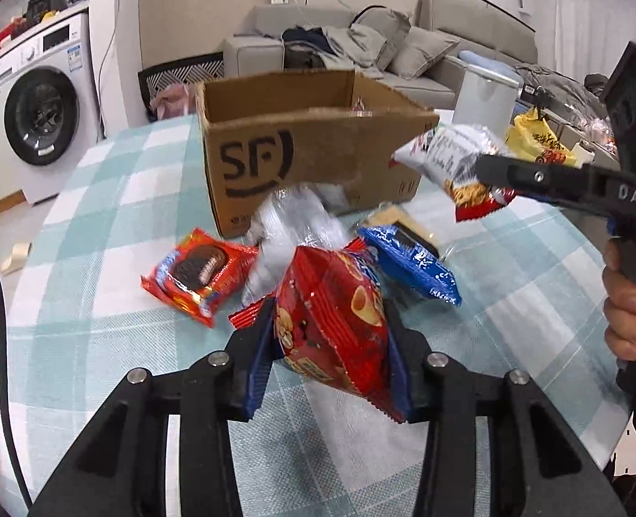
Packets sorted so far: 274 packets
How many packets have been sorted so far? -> 274 packets
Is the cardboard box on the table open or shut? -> The cardboard box is open at the top.
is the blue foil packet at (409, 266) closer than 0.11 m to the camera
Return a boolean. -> false
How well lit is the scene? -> The scene is brightly and fairly evenly lit.
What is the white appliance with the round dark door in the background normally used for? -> It is normally used for washing clothes.
